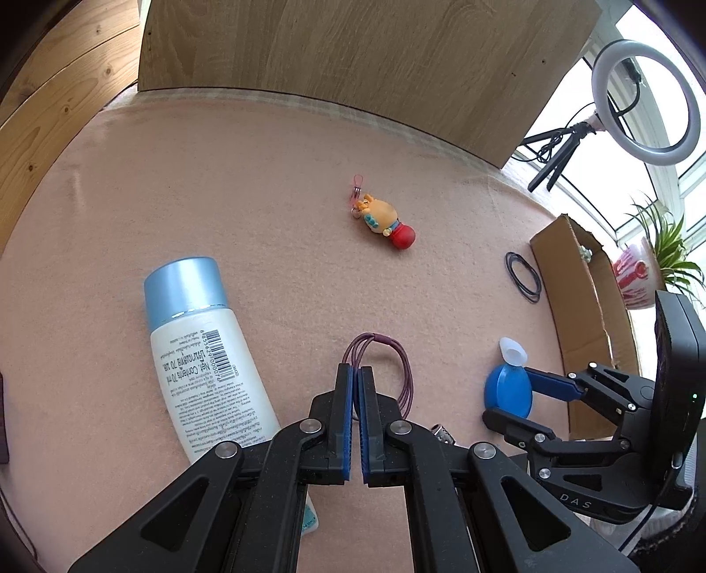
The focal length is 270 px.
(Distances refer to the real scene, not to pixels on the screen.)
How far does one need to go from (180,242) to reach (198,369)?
0.09 metres

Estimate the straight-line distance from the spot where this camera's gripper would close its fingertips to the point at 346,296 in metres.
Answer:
0.05

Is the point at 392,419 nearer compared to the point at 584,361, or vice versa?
the point at 392,419

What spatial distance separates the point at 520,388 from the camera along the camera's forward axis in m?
0.17

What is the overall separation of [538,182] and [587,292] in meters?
0.28

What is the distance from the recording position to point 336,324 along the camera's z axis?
15.7 cm

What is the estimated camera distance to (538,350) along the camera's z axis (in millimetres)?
219

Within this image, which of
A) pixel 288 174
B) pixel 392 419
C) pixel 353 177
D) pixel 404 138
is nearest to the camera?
pixel 392 419

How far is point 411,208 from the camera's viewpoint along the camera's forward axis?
22.4 centimetres

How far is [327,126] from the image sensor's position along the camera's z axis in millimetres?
238

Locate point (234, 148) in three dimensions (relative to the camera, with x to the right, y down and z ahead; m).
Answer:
(-0.100, -0.127, 0.185)

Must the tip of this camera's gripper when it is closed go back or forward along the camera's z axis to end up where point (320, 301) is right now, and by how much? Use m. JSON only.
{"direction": "forward", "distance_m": 0.029}

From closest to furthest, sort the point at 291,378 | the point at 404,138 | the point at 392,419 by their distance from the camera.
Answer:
1. the point at 392,419
2. the point at 291,378
3. the point at 404,138

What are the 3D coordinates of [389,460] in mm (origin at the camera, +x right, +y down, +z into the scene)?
(10, 46, 68)

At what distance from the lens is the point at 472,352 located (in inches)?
7.33

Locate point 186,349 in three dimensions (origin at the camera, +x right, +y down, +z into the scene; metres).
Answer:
(-0.070, 0.020, 0.096)

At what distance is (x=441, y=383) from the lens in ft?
0.55

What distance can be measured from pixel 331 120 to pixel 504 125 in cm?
26.1

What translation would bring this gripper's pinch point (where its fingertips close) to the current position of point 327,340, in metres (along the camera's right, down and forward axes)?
(-0.015, -0.013, 0.021)

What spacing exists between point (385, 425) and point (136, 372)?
0.413 feet

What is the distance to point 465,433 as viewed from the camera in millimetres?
158

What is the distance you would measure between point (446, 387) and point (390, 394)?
0.142 ft

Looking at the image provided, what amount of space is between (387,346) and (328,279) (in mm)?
55

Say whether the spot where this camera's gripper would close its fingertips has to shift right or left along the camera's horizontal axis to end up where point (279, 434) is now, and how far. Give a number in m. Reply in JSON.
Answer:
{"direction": "left", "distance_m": 0.023}

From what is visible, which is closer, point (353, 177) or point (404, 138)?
point (353, 177)

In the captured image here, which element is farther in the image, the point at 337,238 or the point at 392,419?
the point at 337,238

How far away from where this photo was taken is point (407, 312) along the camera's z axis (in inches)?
7.03
